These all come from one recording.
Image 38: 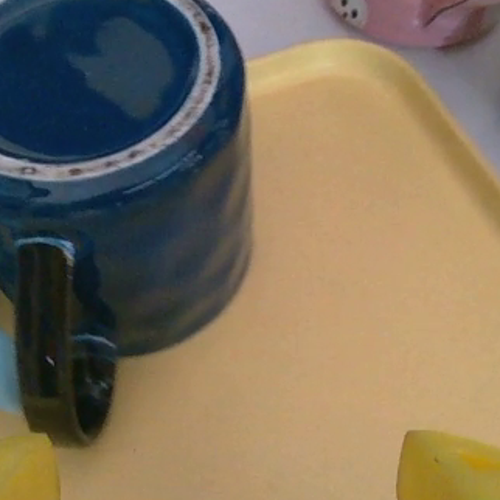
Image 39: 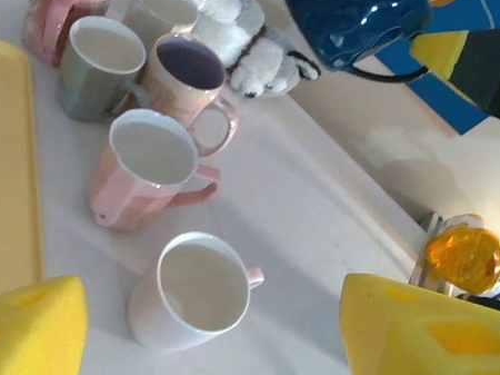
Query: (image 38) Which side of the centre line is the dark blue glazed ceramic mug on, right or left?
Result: Left.
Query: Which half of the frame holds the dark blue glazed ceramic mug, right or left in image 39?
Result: Right.
